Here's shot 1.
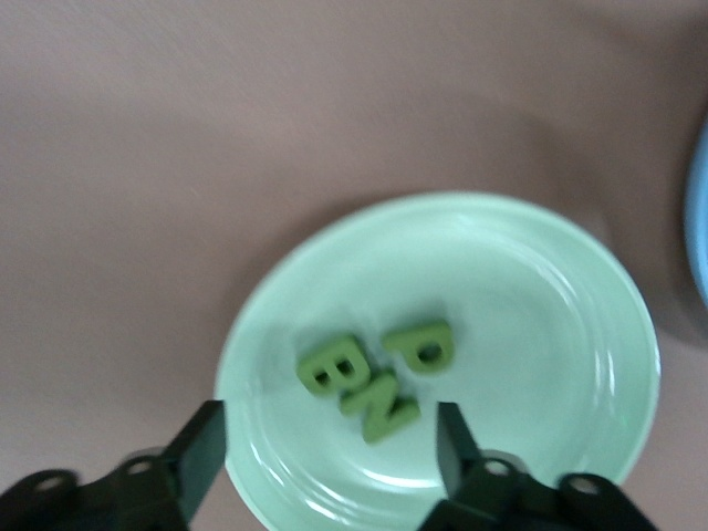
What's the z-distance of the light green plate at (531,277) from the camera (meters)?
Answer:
0.190
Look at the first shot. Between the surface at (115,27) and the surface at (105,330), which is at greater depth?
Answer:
surface at (105,330)
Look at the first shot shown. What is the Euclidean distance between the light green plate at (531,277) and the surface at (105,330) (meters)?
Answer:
0.197
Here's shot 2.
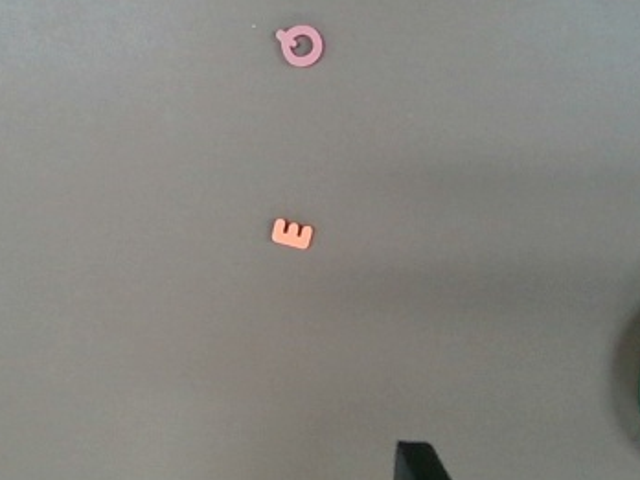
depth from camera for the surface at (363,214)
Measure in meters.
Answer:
0.614
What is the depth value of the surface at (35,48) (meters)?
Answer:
0.561
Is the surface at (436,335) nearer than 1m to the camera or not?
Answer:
Yes
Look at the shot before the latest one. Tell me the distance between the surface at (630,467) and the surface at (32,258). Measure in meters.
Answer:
0.287
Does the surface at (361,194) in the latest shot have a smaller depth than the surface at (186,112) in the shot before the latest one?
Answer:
No
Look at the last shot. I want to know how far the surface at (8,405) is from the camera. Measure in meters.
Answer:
0.630
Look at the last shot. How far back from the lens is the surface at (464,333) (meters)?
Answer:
0.644
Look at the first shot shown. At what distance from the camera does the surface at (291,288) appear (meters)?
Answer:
0.178
